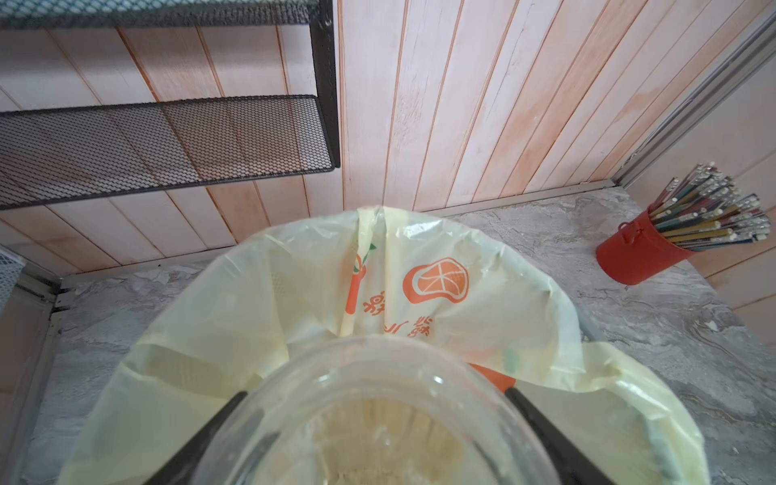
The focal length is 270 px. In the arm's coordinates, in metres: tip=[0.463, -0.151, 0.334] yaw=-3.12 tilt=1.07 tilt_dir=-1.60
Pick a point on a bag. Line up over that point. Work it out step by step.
Bag: pixel (440, 294)
Where the gripper would land: (361, 435)
Offset right in the image ≈ 0.056 m
Offset up in the image ≈ 0.083 m
Image right, in the arm's axes = (cos(yaw), sin(yaw)) = (cos(-3.12), sin(-3.12)) = (-1.000, -0.022)
Image up, in the arm's axes = (-sin(yaw), cos(yaw)) = (0.022, -1.000)
Move = offset right · image right + offset up · image up = 0.056 · (-1.000, -0.022) + 0.083 · (0.022, -1.000) = (-0.054, -0.084) m
Goal = tip + move = (0.463, -0.151) + (-0.054, -0.084) = (0.409, -0.235) m
Length of the move = √((-0.054)² + (-0.084)²) = 0.100 m
Lined up already (within 0.02 m)? 0.100 ≥ 0.02, so no
